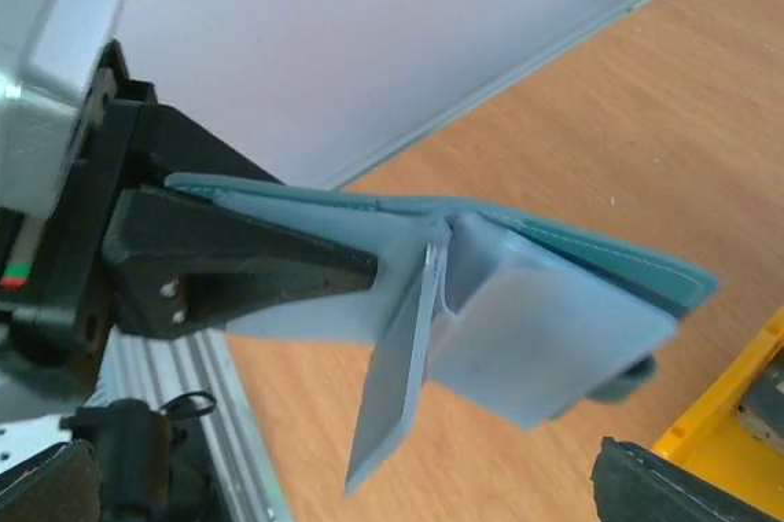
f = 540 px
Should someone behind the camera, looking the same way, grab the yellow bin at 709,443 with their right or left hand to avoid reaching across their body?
Right

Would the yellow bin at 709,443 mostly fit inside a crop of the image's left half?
No

